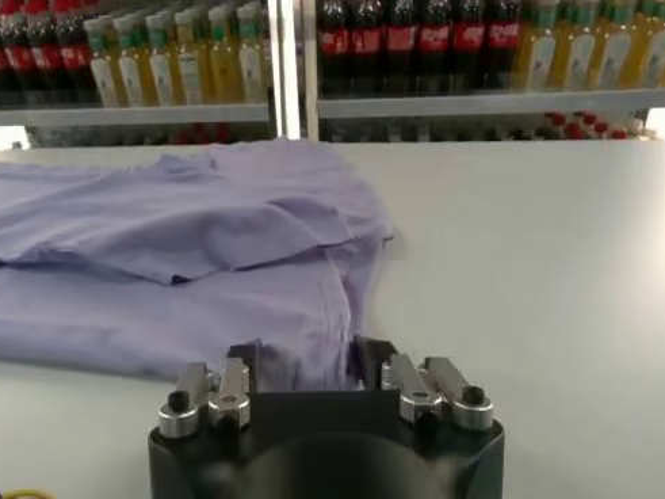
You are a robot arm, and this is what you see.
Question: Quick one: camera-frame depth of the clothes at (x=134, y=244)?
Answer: 12.2 inches

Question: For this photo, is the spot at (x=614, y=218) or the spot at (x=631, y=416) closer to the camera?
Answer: The spot at (x=631, y=416)

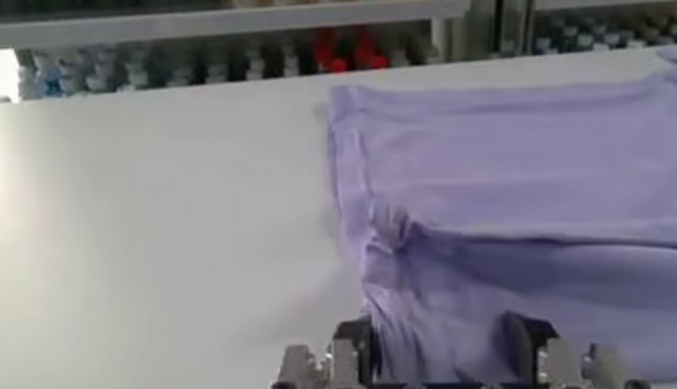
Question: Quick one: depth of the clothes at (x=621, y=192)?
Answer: 11.4 inches

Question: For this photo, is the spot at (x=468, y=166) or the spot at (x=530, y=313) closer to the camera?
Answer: The spot at (x=530, y=313)

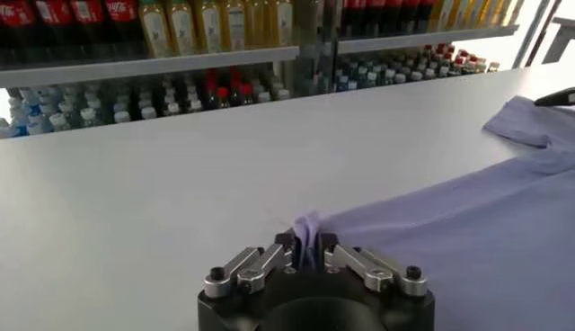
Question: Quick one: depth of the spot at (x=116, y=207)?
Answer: 10.5 inches

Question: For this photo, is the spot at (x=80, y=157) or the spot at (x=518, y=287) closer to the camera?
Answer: The spot at (x=518, y=287)

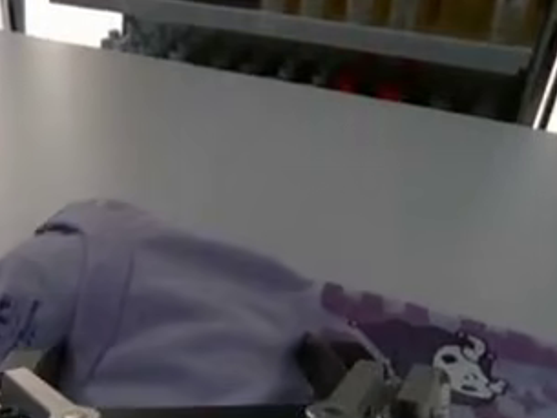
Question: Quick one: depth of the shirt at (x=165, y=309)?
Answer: 9.4 inches

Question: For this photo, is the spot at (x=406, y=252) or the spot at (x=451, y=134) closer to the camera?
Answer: The spot at (x=406, y=252)

